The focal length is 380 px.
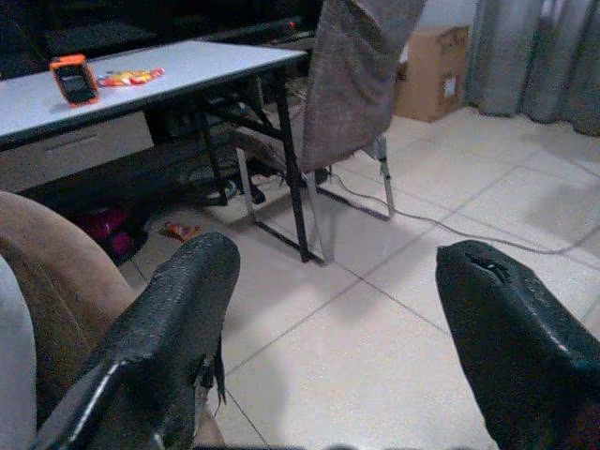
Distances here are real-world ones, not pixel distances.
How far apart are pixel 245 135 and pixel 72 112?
2.025 ft

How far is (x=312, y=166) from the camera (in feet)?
3.671

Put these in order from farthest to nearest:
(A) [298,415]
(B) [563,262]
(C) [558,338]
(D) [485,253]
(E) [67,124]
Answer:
(B) [563,262], (A) [298,415], (E) [67,124], (D) [485,253], (C) [558,338]

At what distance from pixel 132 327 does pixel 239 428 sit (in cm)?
95.9

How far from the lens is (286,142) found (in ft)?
3.574

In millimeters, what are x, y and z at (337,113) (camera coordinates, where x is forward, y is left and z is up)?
(1030, -85, 299)

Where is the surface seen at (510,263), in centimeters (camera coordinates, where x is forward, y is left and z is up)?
(8.0, -4.3, -0.8)

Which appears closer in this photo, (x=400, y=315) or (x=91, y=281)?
(x=91, y=281)

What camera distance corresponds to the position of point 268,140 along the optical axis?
1.201 metres

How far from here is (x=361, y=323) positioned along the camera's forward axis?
1.100 metres

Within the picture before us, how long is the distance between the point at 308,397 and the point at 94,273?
644mm

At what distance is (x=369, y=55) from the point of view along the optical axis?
0.939 metres

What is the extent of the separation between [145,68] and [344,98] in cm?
52.8

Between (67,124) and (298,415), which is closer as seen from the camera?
(67,124)

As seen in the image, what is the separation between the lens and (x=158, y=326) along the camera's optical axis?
63 mm

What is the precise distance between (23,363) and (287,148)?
2.746ft

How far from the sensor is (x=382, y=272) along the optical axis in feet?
4.108

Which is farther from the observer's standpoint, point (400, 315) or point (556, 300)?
point (400, 315)

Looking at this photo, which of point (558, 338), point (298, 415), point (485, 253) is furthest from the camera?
point (298, 415)

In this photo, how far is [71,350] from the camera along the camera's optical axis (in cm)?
46.1

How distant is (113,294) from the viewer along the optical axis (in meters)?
0.480

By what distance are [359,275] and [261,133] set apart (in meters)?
0.558

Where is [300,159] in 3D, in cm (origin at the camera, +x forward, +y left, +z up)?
(110.8, 1.4, 18.8)
